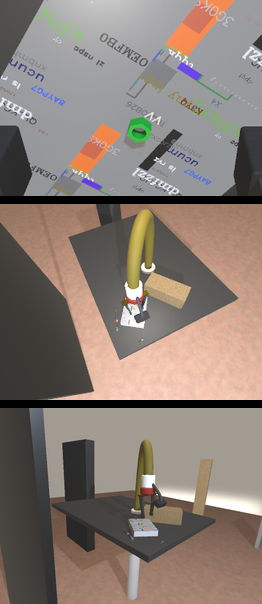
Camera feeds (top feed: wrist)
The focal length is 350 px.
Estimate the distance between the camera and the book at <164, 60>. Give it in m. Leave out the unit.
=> 0.142
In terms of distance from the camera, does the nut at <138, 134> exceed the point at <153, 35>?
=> Yes.
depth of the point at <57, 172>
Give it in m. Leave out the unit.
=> 0.185
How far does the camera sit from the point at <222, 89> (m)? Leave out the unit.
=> 0.147
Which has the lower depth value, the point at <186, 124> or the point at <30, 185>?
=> point at <186, 124>
